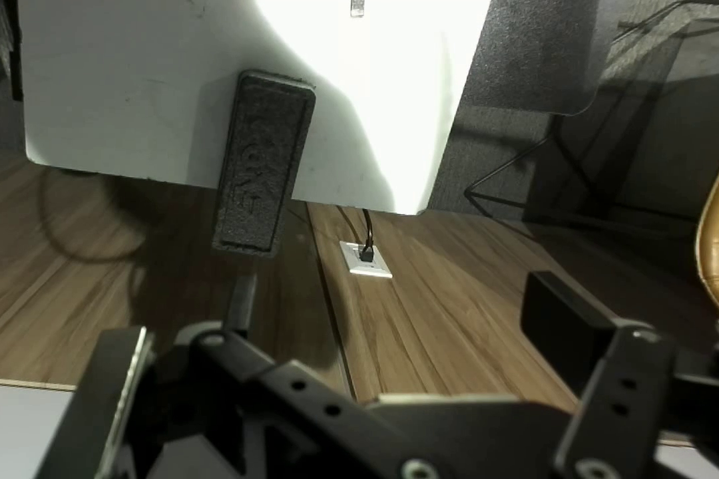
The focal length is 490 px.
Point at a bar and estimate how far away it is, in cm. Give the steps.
Location: (264, 163)
Edges: (243, 253), (279, 76)
Apparent span = sqrt((279 - 243)^2 + (253 - 76)^2) = 181 px
Physical span ≈ 13.2 cm
Distance from the camera = focal length * physical span / apparent span = 490 * 13.2 / 181 = 35.7 cm
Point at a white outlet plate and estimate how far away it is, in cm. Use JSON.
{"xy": [373, 269], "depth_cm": 99.3}
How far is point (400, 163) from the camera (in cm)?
36.6
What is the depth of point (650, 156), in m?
1.423
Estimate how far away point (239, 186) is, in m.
0.348
